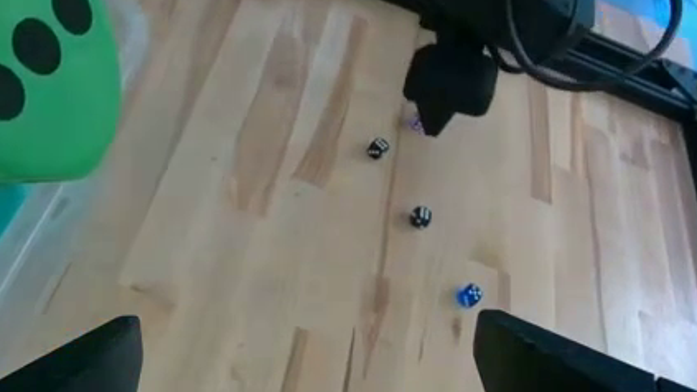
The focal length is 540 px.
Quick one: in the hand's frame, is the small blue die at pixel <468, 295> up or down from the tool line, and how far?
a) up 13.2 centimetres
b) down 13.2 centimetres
b
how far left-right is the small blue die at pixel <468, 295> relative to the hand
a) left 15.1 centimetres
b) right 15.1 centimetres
b
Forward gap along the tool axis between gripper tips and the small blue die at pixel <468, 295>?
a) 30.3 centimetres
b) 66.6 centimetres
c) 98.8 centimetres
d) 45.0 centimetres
a
